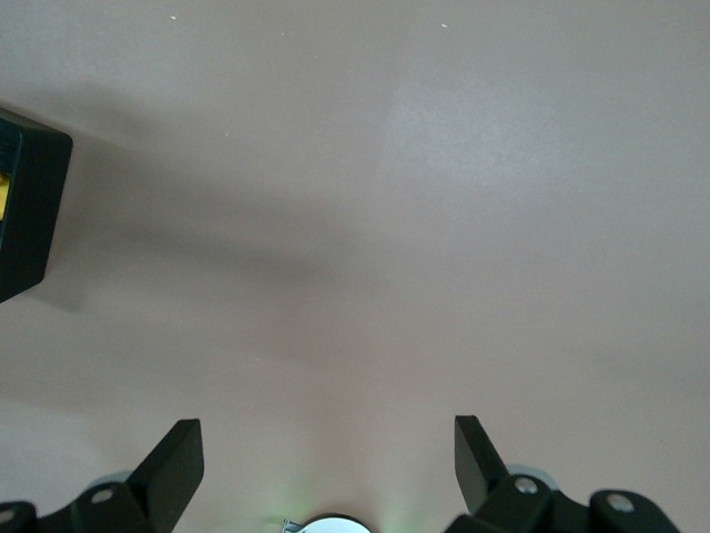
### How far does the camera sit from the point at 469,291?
23.8 inches.

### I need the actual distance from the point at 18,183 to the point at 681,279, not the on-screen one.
33.4 inches.

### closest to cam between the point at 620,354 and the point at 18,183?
The point at 18,183.

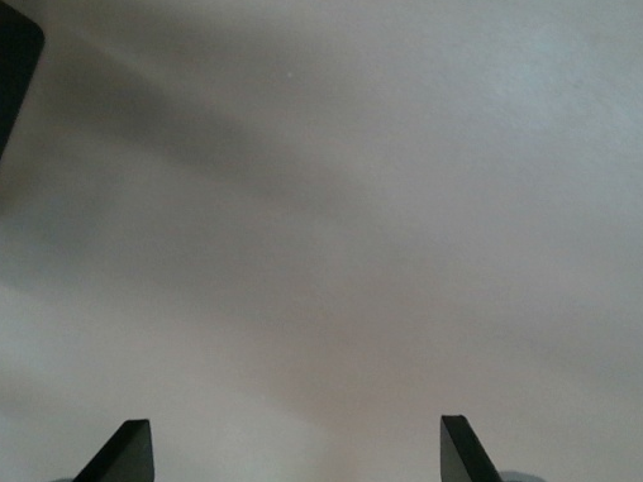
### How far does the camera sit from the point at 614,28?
14.0 inches.

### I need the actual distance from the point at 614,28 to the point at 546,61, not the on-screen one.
2.0 inches.

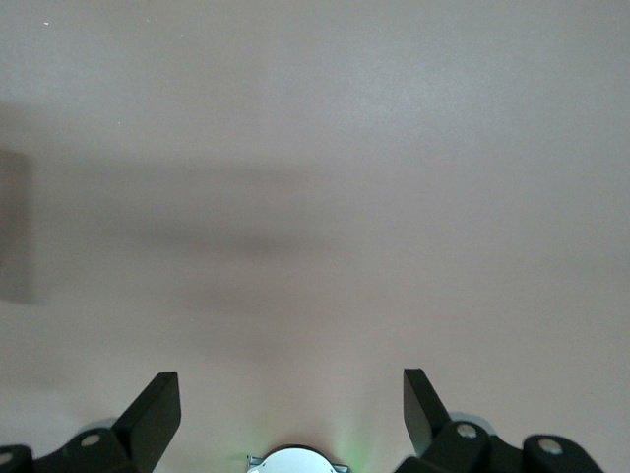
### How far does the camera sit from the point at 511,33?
19.3 inches.

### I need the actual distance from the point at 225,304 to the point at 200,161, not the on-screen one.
9.1 inches.

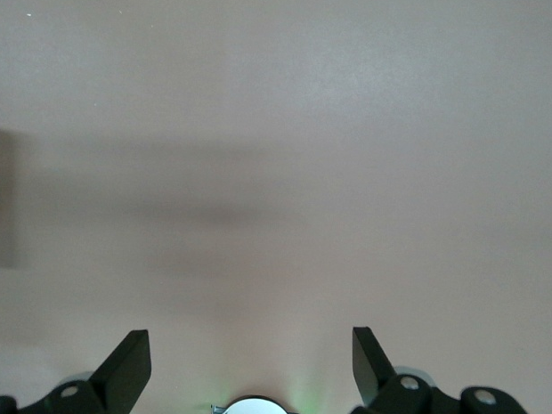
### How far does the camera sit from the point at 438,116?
20.9 inches.

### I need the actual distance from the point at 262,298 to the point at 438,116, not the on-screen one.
16.8 inches.

